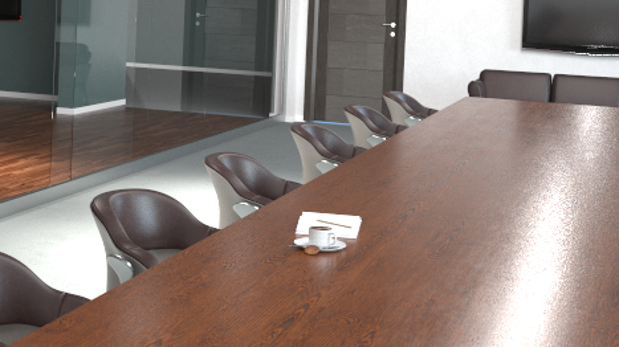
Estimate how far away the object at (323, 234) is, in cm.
330.3
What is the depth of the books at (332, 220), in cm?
359.5
